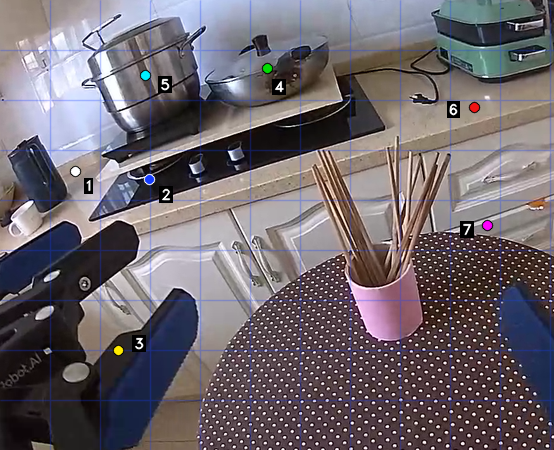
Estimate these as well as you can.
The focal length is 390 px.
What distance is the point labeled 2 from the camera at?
Approx. 1015 millimeters
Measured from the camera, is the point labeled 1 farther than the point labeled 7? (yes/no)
Yes
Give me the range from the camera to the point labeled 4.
Approx. 797 millimeters
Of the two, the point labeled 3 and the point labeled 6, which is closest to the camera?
The point labeled 3
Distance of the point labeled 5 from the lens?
Approx. 864 millimeters
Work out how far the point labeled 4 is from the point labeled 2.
Approx. 445 millimeters
